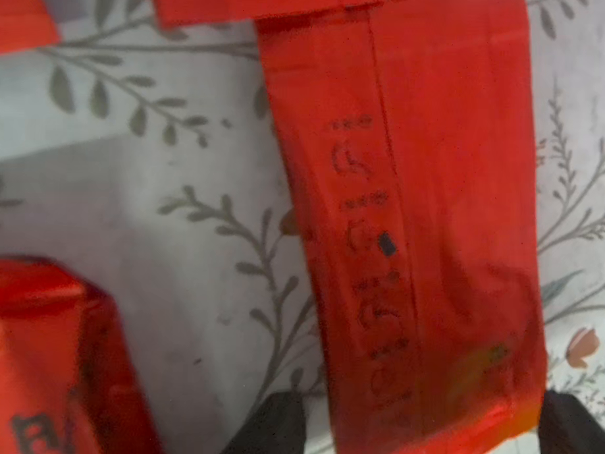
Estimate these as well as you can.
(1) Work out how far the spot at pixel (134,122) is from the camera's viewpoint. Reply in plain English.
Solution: That's 8.7 cm.
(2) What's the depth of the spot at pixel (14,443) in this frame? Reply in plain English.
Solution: It's roughly 8.6 cm from the lens.
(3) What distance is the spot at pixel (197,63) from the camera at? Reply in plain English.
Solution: About 8.4 cm from the camera.
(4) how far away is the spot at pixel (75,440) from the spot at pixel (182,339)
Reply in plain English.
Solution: Around 2.2 cm.
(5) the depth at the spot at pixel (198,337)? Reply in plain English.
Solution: Its depth is about 10.1 cm.
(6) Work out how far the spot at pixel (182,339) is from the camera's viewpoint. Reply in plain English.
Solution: The depth is 10.1 cm.
